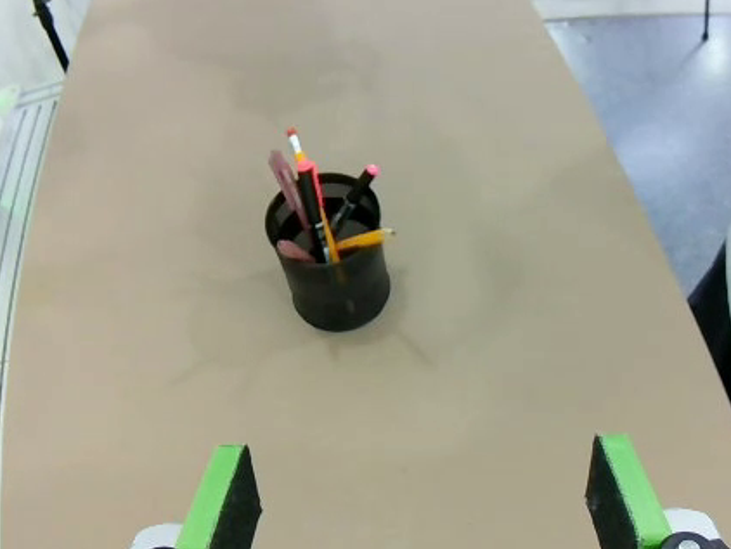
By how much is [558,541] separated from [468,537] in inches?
2.50

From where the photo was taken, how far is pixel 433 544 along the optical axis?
40.7 cm

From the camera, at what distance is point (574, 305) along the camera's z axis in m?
0.496

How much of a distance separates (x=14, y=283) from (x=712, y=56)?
2372 millimetres

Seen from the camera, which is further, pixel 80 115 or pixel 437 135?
pixel 80 115

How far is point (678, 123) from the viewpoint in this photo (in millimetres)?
1872

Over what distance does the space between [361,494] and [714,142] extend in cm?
189.0

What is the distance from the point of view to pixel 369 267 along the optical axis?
0.457 meters

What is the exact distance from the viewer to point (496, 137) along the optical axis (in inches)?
23.74

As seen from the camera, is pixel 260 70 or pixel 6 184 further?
pixel 6 184

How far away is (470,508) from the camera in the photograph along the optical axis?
0.418 meters

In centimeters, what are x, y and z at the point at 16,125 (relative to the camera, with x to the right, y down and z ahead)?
(-57.3, -24.1, 90.2)

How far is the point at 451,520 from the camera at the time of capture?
41.5 cm

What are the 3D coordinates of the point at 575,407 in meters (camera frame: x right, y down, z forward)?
(0.157, 0.101, 0.449)

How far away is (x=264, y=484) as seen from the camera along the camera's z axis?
443 mm

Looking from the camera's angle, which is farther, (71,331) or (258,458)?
(71,331)

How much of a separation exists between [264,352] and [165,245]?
15.4cm
